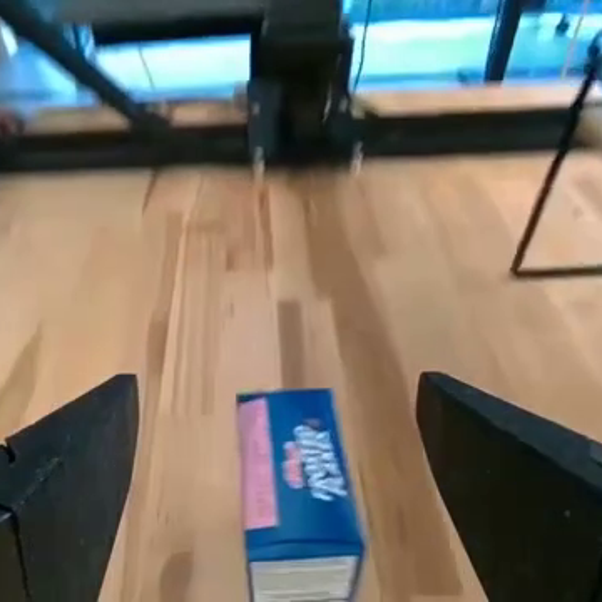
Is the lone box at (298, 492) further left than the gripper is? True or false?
False.
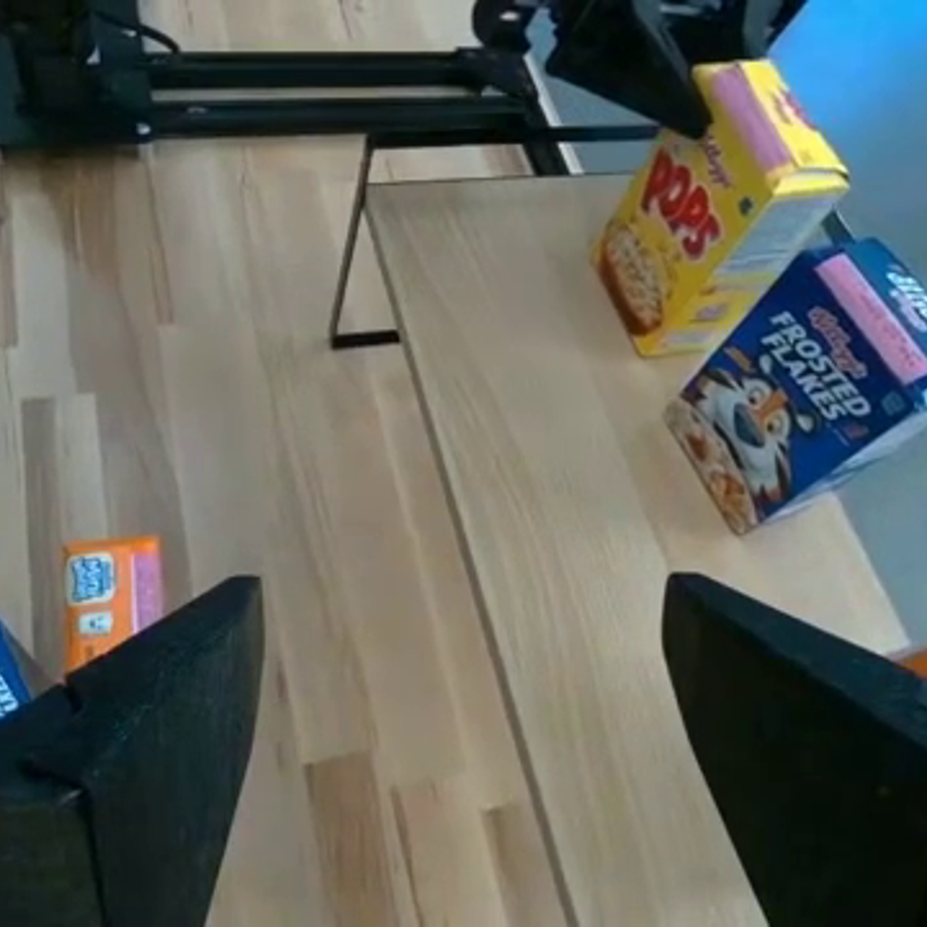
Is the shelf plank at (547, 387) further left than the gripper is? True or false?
False.
